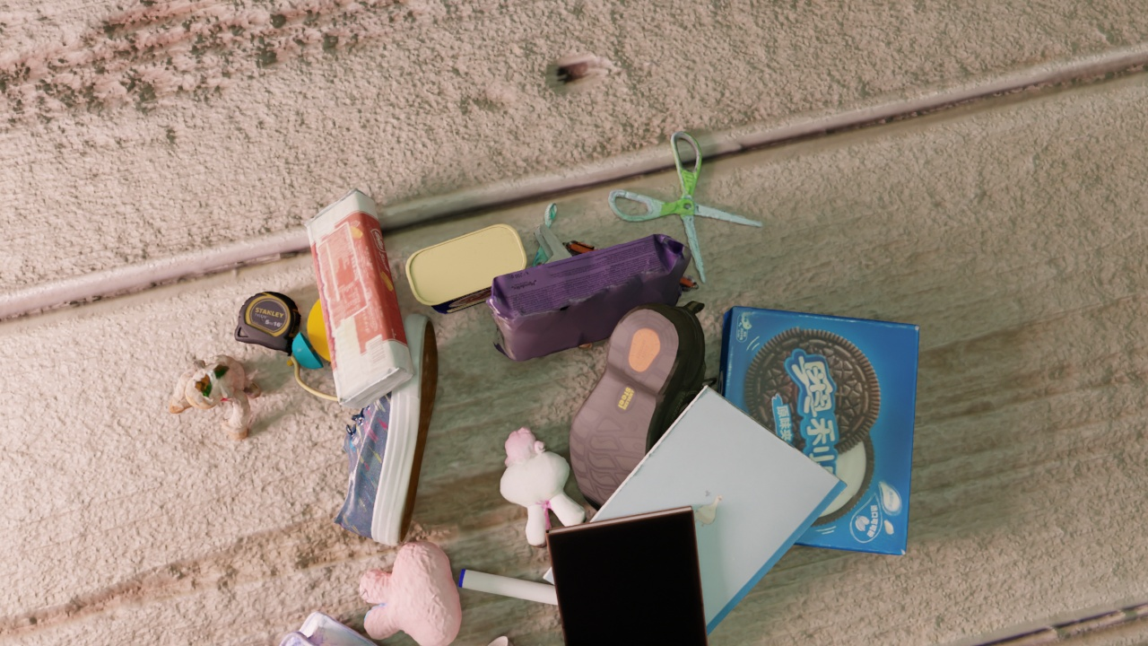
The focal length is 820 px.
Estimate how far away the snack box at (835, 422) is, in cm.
85.2
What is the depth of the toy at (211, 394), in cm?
82.8
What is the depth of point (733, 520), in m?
0.80
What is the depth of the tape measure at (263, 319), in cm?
86.8
